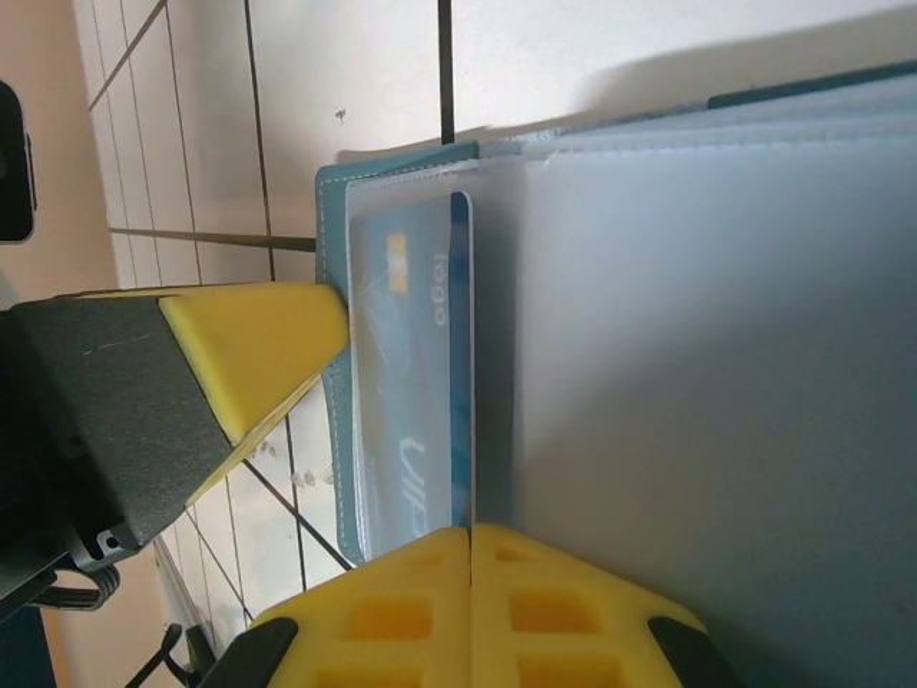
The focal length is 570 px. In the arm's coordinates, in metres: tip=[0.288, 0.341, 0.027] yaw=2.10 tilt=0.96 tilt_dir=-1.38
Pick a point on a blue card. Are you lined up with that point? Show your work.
Blue card: at (410, 373)
Where the gripper would land if lowered straight down: (520, 538)
Offset right in the image ≈ -0.024 m
Offset up in the image ≈ 0.026 m
Image right, in the arm's axes = (cos(yaw), sin(yaw)) = (cos(2.10), sin(2.10)) = (-0.505, 0.863)
Image up, in the arm's axes = (-sin(yaw), cos(yaw)) = (-0.863, -0.505)
Move = offset right × image right + offset up × image up = -0.024 × (-0.505, 0.863) + 0.026 × (-0.863, -0.505) = (-0.010, -0.034) m
Goal = tip + move = (0.288, 0.341) + (-0.010, -0.034) = (0.278, 0.307) m
Length of the move = √((-0.010)² + (-0.034)²) = 0.035 m
Lined up (within 0.02 m)? 0.035 ≥ 0.02, so no
